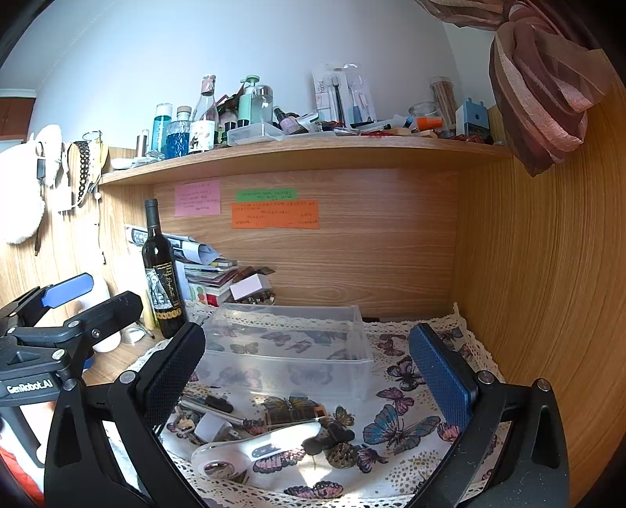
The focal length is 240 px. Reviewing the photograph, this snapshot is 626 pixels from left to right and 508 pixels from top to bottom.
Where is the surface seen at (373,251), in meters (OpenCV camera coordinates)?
(0.144, -0.017, 0.514)

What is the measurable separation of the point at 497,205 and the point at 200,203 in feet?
2.080

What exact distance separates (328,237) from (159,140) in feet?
1.487

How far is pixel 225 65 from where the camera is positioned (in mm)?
470

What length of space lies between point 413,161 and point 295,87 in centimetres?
33.4

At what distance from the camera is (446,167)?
405 millimetres

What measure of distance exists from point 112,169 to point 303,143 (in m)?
0.452

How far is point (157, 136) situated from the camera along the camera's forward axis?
0.420 meters

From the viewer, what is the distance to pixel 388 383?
0.312 metres

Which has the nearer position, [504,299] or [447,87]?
[504,299]

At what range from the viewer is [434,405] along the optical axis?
244 mm

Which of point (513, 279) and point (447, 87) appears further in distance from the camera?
point (447, 87)

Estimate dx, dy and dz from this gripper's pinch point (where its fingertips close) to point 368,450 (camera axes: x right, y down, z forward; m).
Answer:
(0.068, 0.181, 0.075)

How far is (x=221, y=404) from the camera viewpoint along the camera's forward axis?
27.3 cm

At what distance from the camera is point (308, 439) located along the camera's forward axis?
0.715 feet

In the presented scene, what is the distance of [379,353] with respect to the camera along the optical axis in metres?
0.392

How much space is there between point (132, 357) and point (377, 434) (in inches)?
17.74

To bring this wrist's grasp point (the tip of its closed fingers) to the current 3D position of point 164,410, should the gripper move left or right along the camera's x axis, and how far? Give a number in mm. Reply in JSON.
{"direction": "left", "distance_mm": 51}

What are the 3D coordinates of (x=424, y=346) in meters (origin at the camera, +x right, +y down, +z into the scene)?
(0.050, 0.038, 0.090)

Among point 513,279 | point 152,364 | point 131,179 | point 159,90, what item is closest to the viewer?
point 152,364

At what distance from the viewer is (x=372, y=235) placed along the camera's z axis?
50.6 cm

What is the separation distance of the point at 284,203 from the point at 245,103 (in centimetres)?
24.0

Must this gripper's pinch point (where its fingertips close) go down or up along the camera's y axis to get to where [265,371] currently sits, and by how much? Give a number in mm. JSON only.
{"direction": "down", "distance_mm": 109}

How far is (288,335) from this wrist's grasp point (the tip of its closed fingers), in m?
0.355

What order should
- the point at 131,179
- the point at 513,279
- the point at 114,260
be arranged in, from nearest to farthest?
the point at 513,279 → the point at 131,179 → the point at 114,260

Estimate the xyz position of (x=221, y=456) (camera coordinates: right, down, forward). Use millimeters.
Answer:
(-82, 190, 163)

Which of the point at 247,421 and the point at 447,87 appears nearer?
the point at 247,421
